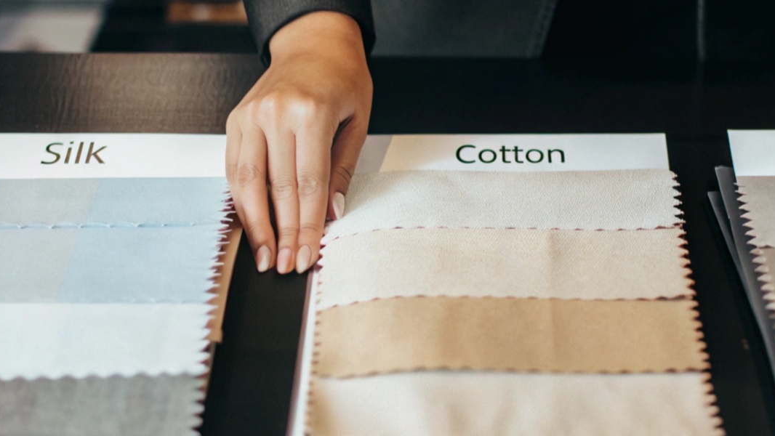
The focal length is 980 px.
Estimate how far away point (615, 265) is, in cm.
52.6
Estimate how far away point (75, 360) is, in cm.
46.8
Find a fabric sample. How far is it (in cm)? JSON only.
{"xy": [26, 266], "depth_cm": 51.3}
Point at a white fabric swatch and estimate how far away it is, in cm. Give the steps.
Location: (504, 264)
Edges: (322, 264), (685, 261)
Size in pixels = sqrt((685 - 322)**2 + (264 - 261)**2) = 363 px
True size ~ 19.3 cm
Distance = focal length * true size / size in pixels = 980 * 19.3 / 363 = 52.1 cm
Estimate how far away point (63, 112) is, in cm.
64.3
